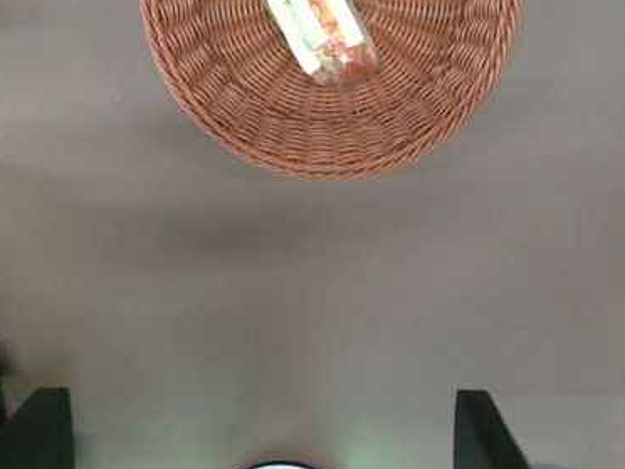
(1) For my depth test, please say which of the round reddish-brown wicker basket seen at (446, 47) and the point at (31, 296) is the farther object.
Solution: point at (31, 296)
(2) What distance separates the round reddish-brown wicker basket seen at (446, 47) from the point at (31, 296)? Measure in cm. Roughly is fine. Digits only.
Solution: 47
(3) Estimate depth: the point at (281, 138). Measure in cm. Roughly is fine. Digits only.
Solution: 56
(4) The point at (598, 190) is it farther from camera than the point at (472, 459)? Return a boolean.
Solution: True
(5) Depth-wise, which is further back, the point at (116, 118) or the point at (249, 432)?
Solution: point at (249, 432)
(6) How far is the point at (256, 197) from the point at (281, 138)? Measure in cm. Roughly is fine. Digits only.
Solution: 8
(7) Please report the distance between the lens and the point at (256, 197). Measure in cm. Roughly is fine. Digits only.
Solution: 61
